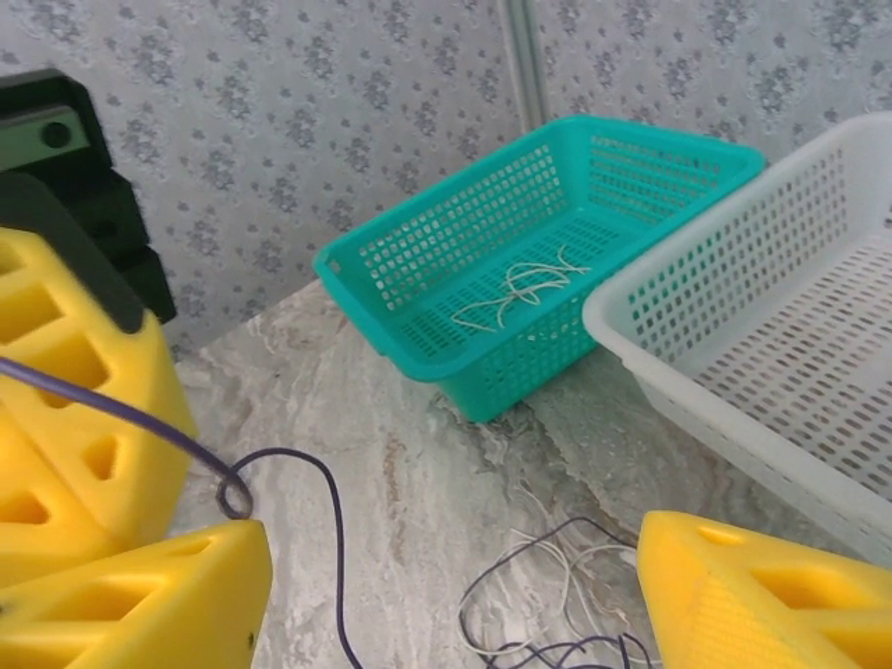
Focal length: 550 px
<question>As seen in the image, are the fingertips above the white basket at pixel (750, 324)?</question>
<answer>no</answer>
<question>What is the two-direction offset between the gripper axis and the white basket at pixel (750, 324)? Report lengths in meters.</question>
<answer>right 0.253 meters and down 0.112 meters</answer>
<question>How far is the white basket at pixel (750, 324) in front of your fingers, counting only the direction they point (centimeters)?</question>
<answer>approx. 34.3 centimeters</answer>
